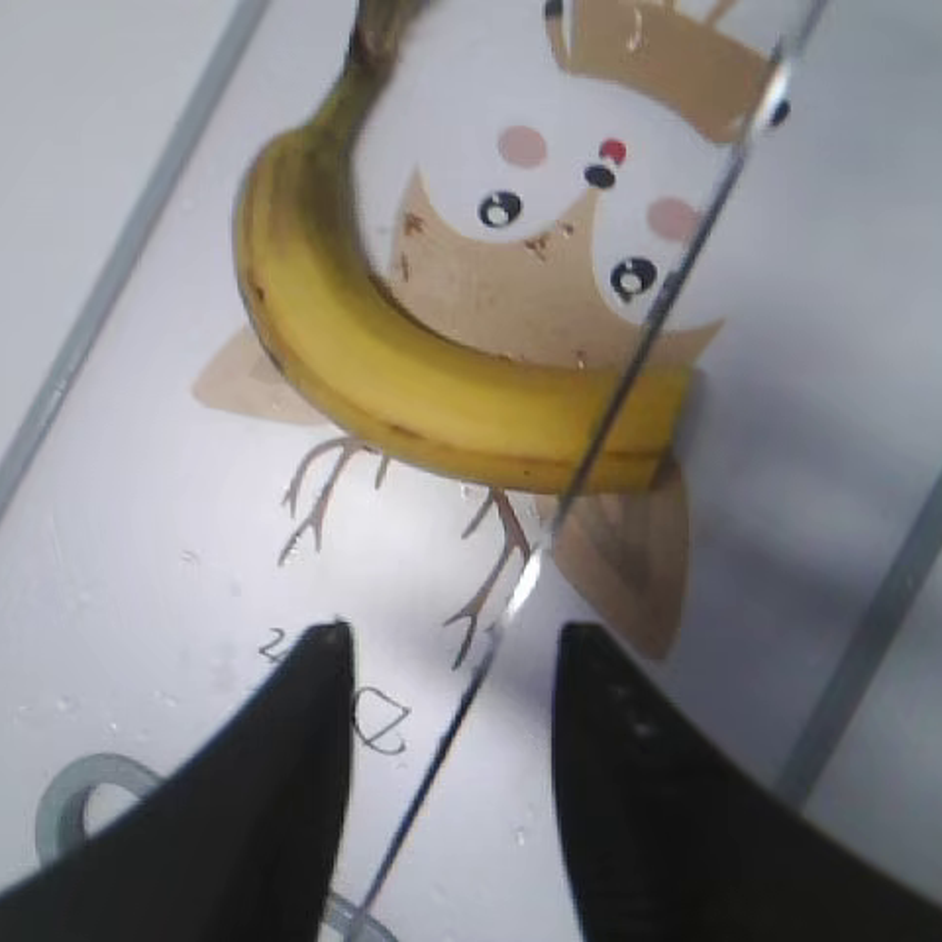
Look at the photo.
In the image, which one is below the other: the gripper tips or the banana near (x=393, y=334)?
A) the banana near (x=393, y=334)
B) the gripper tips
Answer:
B) the gripper tips
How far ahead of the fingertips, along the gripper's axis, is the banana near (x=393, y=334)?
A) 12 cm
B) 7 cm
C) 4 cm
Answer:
A) 12 cm
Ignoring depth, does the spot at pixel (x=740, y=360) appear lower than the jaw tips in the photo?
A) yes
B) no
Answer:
B) no
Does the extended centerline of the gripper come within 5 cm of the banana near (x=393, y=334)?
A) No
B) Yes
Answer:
B) Yes
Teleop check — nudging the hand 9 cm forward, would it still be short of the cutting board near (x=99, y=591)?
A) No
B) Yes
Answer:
B) Yes
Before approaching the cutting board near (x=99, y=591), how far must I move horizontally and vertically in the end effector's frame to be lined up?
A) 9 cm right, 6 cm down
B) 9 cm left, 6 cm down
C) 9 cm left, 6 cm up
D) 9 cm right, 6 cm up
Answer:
B) 9 cm left, 6 cm down
